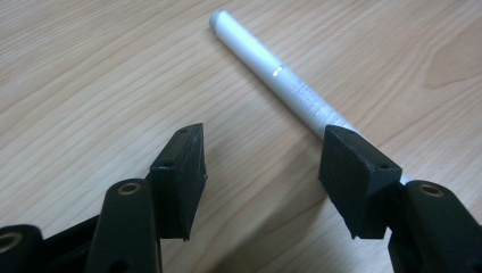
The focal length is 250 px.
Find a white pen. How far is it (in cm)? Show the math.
Location: (279, 76)
Opposite edges: (271, 89), (290, 69)
Size in the image = √((290 − 271)² + (89 − 69)²) = 28 px
Real size ≈ 1.3 cm
Distance from the camera = focal length × real size ÷ size in the image = 250 × 1.3 ÷ 28 = 11.6 cm
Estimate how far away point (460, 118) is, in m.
0.12
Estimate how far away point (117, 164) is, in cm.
10.9
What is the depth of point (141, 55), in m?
0.13
